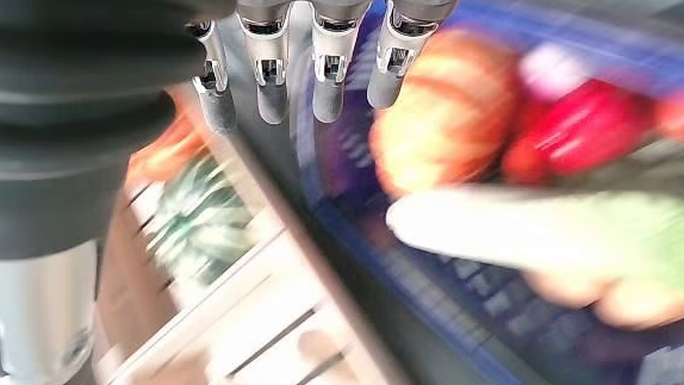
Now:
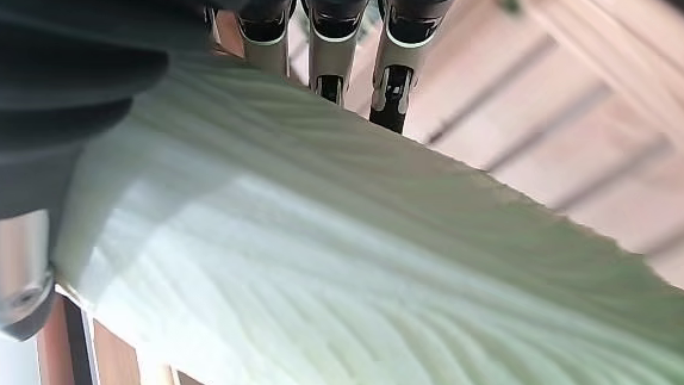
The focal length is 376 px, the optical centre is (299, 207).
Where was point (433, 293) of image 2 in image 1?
out of view
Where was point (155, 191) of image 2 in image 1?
out of view
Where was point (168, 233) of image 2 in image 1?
out of view
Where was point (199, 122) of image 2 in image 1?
out of view
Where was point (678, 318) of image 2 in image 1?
out of view
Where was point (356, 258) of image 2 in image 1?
out of view
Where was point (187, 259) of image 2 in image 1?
out of view
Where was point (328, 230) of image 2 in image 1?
out of view
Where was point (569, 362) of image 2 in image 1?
out of view
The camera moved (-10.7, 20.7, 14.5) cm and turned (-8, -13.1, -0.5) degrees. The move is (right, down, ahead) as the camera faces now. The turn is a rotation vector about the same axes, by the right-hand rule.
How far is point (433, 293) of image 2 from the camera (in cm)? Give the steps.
In image 1: out of view, so can't triangulate
Depth ≈ 8.1 cm
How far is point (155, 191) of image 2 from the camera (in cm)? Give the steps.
In image 1: out of view, so can't triangulate
Depth ≈ 8.3 cm
